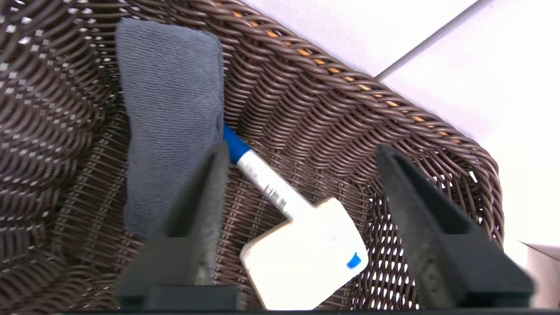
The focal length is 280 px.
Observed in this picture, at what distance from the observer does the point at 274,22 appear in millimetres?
157

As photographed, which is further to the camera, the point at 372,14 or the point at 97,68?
the point at 97,68

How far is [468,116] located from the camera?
180 mm

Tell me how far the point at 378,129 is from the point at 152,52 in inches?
5.84

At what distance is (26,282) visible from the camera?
0.148 metres

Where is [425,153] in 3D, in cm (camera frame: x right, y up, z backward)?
(10.6, 0.4, -20.3)

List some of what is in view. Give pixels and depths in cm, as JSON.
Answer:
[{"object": "rolled grey towel", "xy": [168, 114], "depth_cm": 14.9}, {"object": "white bar", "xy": [302, 258], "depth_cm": 20.6}, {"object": "white marker", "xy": [267, 182], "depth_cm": 21.3}]

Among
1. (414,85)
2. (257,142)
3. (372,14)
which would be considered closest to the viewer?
(372,14)

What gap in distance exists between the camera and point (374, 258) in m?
0.248

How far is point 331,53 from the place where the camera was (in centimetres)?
17.0

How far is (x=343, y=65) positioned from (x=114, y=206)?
0.603 feet

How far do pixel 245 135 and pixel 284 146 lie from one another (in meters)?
0.035

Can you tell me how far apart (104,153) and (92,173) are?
0.054ft

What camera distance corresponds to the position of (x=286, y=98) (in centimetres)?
19.4

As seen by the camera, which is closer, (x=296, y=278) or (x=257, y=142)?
(x=296, y=278)

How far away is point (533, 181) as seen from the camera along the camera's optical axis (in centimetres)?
22.0

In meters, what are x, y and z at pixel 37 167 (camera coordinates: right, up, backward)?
(-0.144, -0.005, -0.166)

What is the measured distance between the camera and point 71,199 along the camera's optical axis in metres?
0.192
